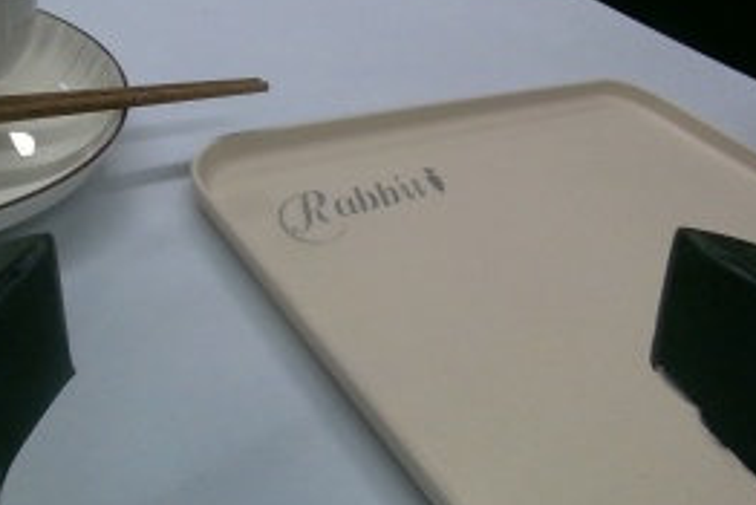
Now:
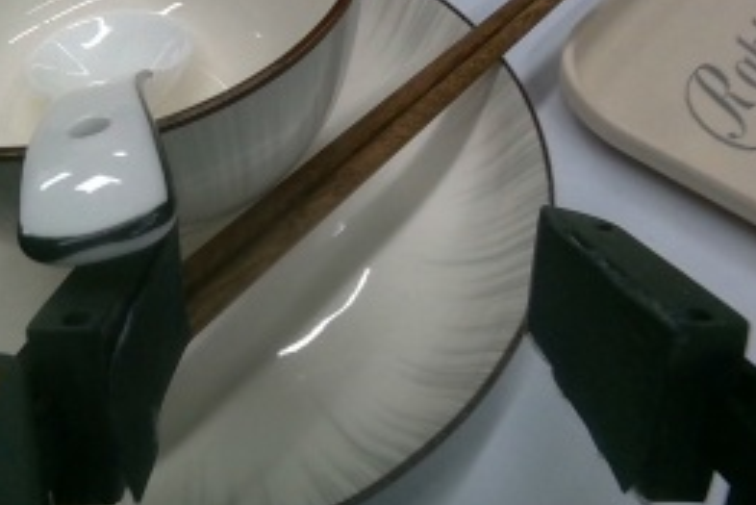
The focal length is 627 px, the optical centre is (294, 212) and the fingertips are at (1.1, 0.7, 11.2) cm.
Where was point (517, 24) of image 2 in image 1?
[149, 95]
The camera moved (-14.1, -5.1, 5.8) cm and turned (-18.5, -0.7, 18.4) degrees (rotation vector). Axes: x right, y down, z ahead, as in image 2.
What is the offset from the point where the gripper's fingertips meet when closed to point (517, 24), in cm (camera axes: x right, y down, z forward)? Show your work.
Match in image 1: (149, 95)
Lens distortion: small
Without the rotation = (149, 95) rotated by (18.5, 0.7, -18.4) degrees = (75, -72)
Shift in x = 75 - 517 = -442 px
Pixels from centre = 75 - 294 = -219 px
Depth = (focal length · move right - pixels from centre · move ahead) / shift = (627 · (-14.1) - (-219) · 5.8) / (-442) = (-8840.7 - (-1270.2)) / (-442) = -7570.5 / (-442) = 17.1 cm
Right of the camera = (x - centre x) · depth / focal length = (517 - 294) · 17.1 / 627 = 6.1 cm
Down from the camera = (y - centre y) · depth / focal length = (24 - 212) · 17.1 / 627 = -5.1 cm
From the fingertips = (right, down, depth) - fingertips = (6.1, -5.1, 17.1) - (1.1, 0.7, 11.2) = (5.0, -5.8, 5.9) cm
Is that point where the fingertips would close? no
